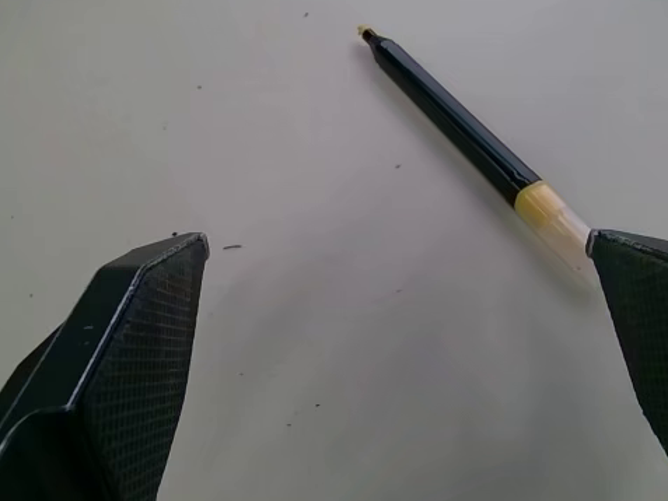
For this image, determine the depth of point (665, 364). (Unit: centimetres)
8.0 cm.
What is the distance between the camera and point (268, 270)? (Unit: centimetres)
15.5 cm.
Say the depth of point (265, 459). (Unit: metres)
0.120 m.
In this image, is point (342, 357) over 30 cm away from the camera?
No.
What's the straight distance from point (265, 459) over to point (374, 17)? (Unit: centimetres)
17.9 cm.
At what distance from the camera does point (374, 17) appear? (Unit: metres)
0.226 m.
